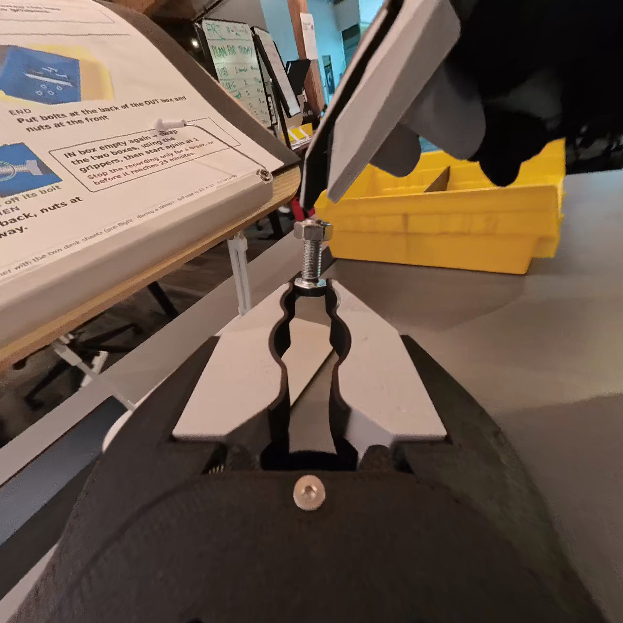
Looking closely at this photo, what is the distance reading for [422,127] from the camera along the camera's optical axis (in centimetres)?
10.4

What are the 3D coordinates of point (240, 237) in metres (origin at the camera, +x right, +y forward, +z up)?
(-0.062, 0.230, 0.065)

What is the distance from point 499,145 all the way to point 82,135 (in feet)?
0.855

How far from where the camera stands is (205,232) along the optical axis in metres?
0.179

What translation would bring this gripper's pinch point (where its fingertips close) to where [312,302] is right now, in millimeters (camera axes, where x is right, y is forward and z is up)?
(2, 213, -3)

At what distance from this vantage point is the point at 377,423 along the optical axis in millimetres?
65

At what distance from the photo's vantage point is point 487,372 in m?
0.221

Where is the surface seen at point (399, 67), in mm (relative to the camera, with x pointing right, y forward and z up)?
(29, 85, 79)

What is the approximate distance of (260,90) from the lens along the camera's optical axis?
1.076 metres

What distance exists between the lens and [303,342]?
300mm

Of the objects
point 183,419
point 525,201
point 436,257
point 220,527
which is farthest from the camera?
point 436,257

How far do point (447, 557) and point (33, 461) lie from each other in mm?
399

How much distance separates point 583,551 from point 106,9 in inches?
20.95

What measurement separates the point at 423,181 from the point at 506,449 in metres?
0.515

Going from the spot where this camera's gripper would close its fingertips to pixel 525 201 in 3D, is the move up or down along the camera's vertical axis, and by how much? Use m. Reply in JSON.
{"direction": "up", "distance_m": 0.090}

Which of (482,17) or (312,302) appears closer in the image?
(482,17)

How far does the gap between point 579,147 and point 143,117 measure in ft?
10.044

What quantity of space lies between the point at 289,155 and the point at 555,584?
0.289m

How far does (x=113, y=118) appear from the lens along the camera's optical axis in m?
0.192

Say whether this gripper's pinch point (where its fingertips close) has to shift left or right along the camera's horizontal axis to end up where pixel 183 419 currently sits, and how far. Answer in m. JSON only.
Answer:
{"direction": "left", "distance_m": 0.032}

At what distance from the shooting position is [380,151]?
14.4 centimetres

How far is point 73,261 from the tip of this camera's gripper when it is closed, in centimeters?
11.7

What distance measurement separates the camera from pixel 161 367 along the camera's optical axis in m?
0.336

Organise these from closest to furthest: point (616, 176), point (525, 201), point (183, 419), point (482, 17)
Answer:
point (183, 419)
point (482, 17)
point (525, 201)
point (616, 176)

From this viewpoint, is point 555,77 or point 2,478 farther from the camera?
point 2,478

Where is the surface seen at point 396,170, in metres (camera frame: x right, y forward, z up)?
(0.050, 0.153, 0.082)

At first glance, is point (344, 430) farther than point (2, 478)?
No
